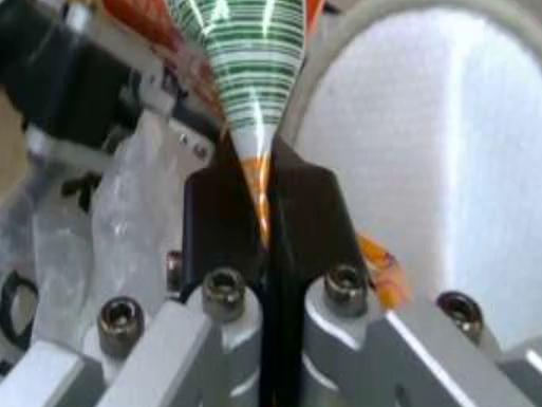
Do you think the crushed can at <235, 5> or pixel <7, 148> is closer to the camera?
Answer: That would be the crushed can at <235, 5>.
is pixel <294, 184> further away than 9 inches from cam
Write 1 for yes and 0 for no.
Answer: 0
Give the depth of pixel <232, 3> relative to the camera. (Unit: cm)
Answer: Roughly 11.7 centimeters.
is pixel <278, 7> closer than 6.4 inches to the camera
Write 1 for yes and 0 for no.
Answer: 1
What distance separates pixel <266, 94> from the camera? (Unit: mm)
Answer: Depth: 118 millimeters.
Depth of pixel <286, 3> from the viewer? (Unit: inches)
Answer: 4.7 inches from the camera.
